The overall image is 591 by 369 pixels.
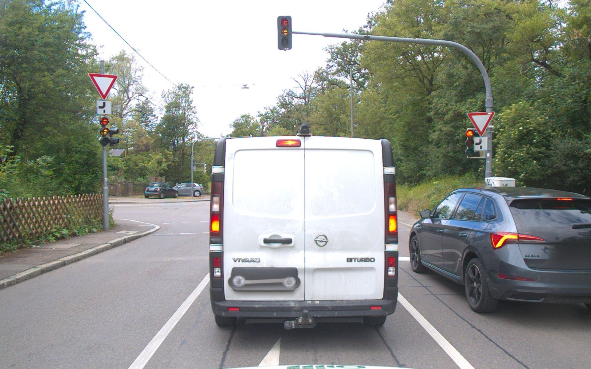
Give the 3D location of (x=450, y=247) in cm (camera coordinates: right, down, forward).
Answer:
(210, 88, 694)

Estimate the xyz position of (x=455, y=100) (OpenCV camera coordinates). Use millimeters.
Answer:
(7554, -3762, 24186)

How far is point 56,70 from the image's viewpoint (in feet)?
52.4

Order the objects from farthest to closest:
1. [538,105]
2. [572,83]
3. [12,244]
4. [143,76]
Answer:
[143,76], [538,105], [572,83], [12,244]

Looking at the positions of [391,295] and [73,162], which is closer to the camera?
[391,295]

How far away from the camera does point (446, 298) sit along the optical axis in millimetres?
6702

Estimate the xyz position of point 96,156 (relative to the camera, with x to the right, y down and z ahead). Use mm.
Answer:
(-6341, -748, 15434)

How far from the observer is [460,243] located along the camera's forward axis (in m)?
6.69

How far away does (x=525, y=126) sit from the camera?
18937mm

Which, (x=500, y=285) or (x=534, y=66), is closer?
(x=500, y=285)

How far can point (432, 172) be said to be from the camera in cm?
3079

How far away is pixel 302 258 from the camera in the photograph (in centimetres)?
460

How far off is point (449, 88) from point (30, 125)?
1881cm

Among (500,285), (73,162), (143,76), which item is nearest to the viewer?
(500,285)

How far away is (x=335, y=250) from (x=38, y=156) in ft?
46.4

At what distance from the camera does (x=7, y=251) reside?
10019mm

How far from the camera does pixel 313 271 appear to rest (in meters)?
4.57

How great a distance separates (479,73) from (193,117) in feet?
162

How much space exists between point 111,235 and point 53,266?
194 inches

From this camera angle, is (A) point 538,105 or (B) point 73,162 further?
(A) point 538,105

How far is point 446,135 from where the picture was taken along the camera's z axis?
2417cm

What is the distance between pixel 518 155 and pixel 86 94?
16090mm

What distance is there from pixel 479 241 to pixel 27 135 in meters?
14.9
